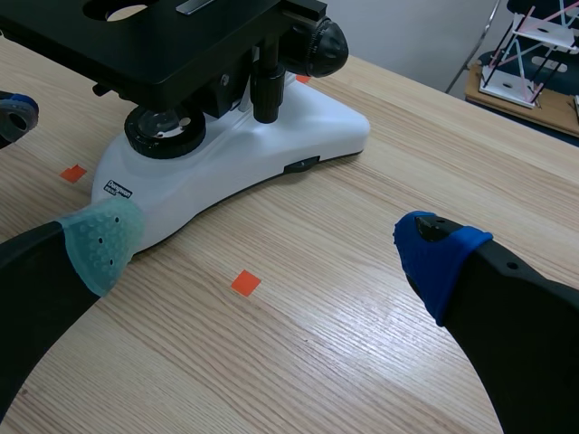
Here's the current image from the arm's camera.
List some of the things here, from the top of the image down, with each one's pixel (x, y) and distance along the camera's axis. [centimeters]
orange tape square: [72, 174], 35.7 cm
orange tape square: [245, 284], 30.8 cm

